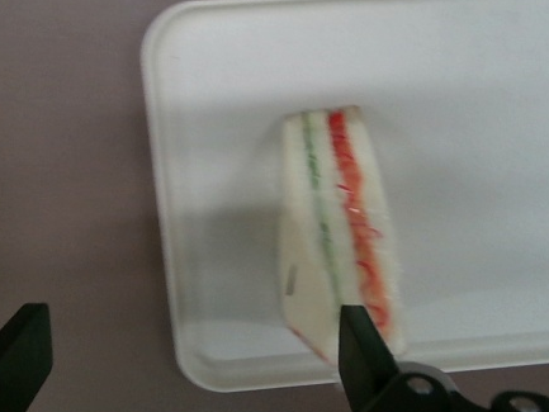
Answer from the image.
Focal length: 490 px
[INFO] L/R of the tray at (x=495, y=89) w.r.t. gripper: Right
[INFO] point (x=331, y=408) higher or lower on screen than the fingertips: Lower
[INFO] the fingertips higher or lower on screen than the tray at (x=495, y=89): Lower
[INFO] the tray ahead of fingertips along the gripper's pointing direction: 16.2 centimetres
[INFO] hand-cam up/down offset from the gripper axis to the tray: 6.8 centimetres up
